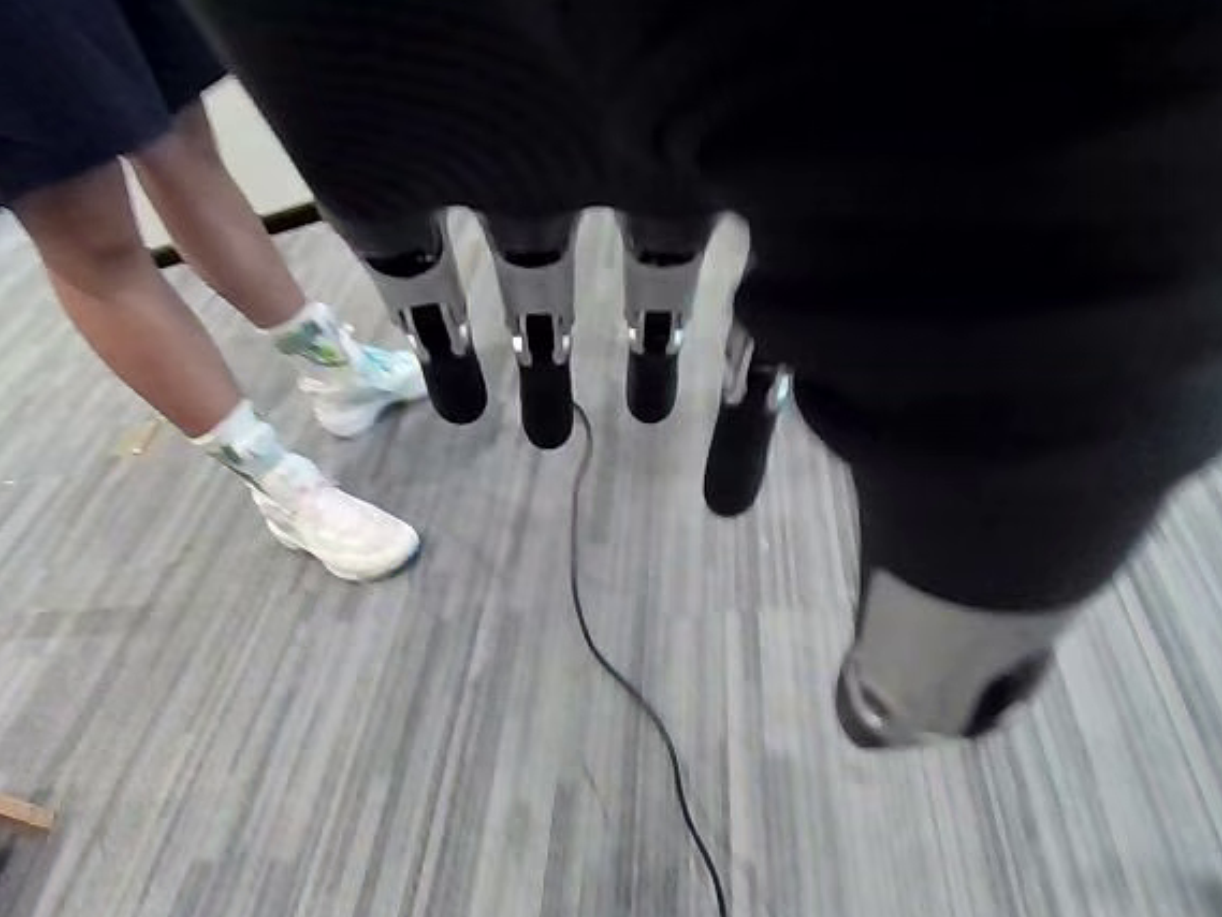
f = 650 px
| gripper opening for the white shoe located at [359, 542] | 0.09 m |
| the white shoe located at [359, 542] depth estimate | 0.86 m |
